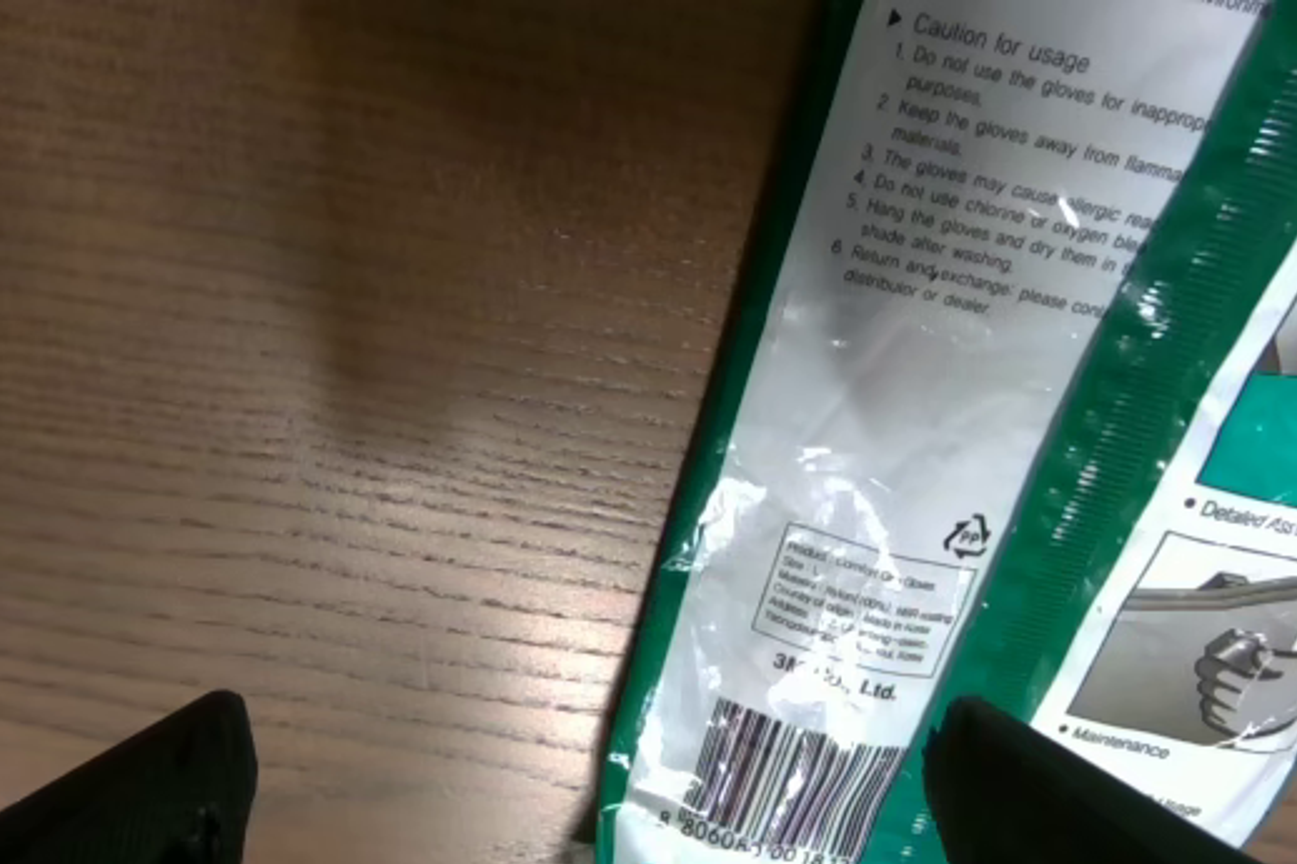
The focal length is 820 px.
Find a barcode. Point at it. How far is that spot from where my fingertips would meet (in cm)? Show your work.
Where the fingertips would meet: at (578, 740), depth ≈ 9.5 cm
Barcode: at (789, 790), depth ≈ 15.8 cm
Ahead = object depth - fingertip depth = 15.8 - 9.5 = 6.3 cm
Right of the fingertips ≈ 4.1 cm
Down from the fingertips ≈ 3.2 cm
Total distance = sqrt(ahead^2 + right^2 + down^2) = sqrt(6.3^2 + 4.1^2 + 3.2^2) = 8.2 cm
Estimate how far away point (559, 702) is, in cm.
16.3
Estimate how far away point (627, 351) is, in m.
0.139
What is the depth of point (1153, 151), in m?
0.115
